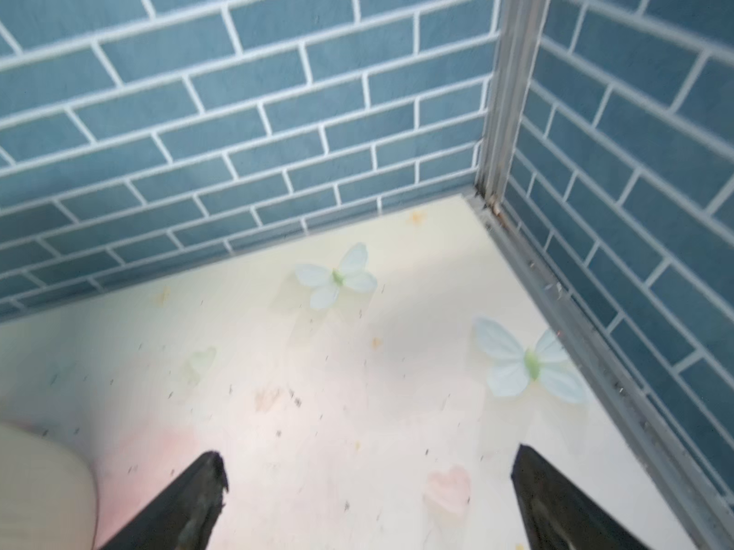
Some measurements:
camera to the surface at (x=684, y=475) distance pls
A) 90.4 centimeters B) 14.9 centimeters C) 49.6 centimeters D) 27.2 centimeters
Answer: D
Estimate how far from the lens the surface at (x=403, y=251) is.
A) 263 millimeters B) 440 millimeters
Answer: B
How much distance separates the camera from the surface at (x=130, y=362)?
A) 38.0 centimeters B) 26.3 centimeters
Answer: A
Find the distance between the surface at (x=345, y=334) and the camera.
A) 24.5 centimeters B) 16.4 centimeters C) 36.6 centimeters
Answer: C
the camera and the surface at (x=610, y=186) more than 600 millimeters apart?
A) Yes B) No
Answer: B
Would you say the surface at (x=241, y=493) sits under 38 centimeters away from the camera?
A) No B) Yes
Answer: B
